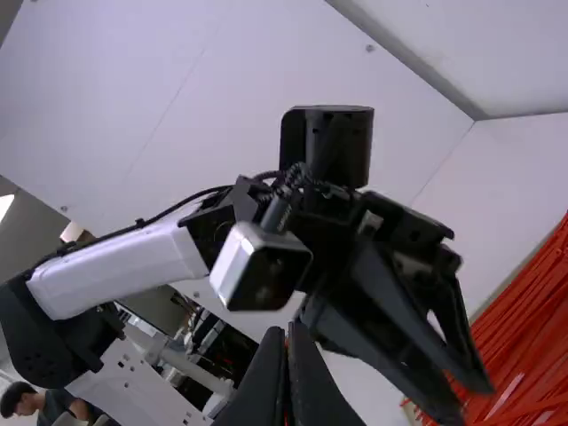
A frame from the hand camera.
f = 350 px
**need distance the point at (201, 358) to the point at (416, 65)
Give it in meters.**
1.804 meters

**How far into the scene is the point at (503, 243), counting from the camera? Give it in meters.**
0.497 meters

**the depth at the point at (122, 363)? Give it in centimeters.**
38.8 centimeters

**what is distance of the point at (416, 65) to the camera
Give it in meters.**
0.799 meters

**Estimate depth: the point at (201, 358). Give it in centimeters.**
195.4 centimeters

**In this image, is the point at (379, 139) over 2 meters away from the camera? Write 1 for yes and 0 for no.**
0

